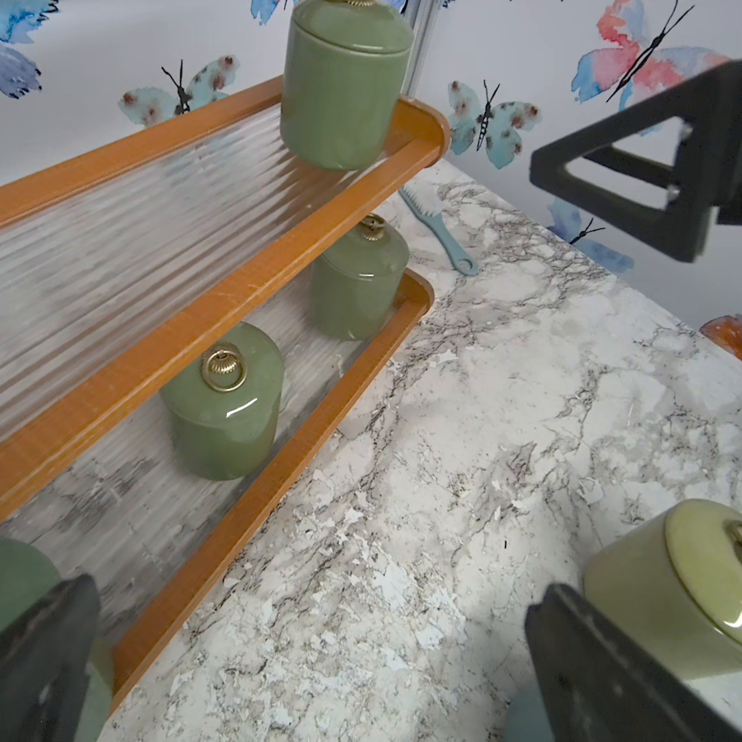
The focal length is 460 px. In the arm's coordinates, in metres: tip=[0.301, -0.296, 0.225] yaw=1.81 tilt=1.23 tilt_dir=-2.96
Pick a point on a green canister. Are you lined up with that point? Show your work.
Green canister: at (350, 37)
Spot straight below the gripper: (247, 725)
Offset right in the image ≈ 0.017 m
Offset up in the image ≈ 0.253 m
Image right, in the arm's axes = (cos(yaw), sin(yaw)) = (cos(1.81), sin(1.81)) = (-0.237, 0.972)
Image up, in the arm's axes = (-sin(yaw), cos(yaw)) = (-0.972, -0.237)
Move = offset right * image right + offset up * image up = 0.017 * (-0.237, 0.972) + 0.253 * (-0.972, -0.237) = (-0.250, -0.043) m
Target = tip + move = (0.301, -0.296) + (-0.250, -0.043) = (0.051, -0.339) m
Length of the move = sqrt((-0.250)^2 + (-0.043)^2) = 0.254 m
Lined up (within 0.02 m)? 0.254 >= 0.02, so no
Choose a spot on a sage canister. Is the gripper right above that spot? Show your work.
Sage canister: at (697, 583)
Spot straight below the gripper: (247, 725)
Offset right in the image ≈ 0.228 m
Offset up in the image ≈ 0.050 m
Image right, in the arm's axes = (cos(yaw), sin(yaw)) = (cos(1.81), sin(1.81)) = (-0.237, 0.972)
Image up, in the arm's axes = (-sin(yaw), cos(yaw)) = (-0.972, -0.237)
Move = offset right * image right + offset up * image up = 0.228 * (-0.237, 0.972) + 0.050 * (-0.972, -0.237) = (-0.103, 0.210) m
Target = tip + move = (0.301, -0.296) + (-0.103, 0.210) = (0.198, -0.086) m
Length of the move = sqrt((-0.103)^2 + 0.210^2) = 0.234 m
Lined up (within 0.02 m)? 0.234 >= 0.02, so no
